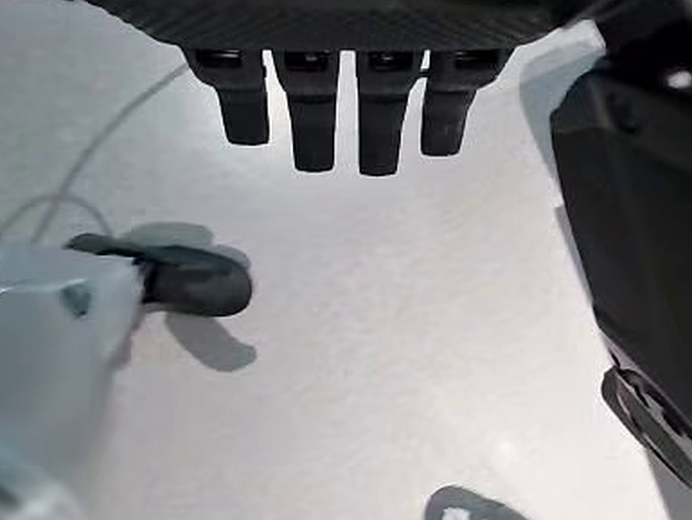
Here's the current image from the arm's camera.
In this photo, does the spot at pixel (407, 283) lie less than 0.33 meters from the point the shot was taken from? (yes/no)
no
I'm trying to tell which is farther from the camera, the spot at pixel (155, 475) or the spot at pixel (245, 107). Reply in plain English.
Of the spot at pixel (155, 475) and the spot at pixel (245, 107), the camera is farther from the spot at pixel (155, 475).
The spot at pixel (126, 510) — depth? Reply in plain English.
Looking through the camera, the spot at pixel (126, 510) is about 0.605 meters away.
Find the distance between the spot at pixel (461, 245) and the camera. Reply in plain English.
The distance from the camera to the spot at pixel (461, 245) is 0.678 meters.
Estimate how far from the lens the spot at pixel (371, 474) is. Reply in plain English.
Seen from the camera, the spot at pixel (371, 474) lies at a depth of 0.674 meters.
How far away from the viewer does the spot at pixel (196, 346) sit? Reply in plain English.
From the lens, the spot at pixel (196, 346) is about 0.607 meters away.
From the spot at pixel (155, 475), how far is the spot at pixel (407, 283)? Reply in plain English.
The distance separating the spot at pixel (155, 475) and the spot at pixel (407, 283) is roughly 0.352 meters.
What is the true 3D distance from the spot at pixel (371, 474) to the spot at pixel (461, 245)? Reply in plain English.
In the real scene, the spot at pixel (371, 474) and the spot at pixel (461, 245) are separated by 0.296 meters, point to point.
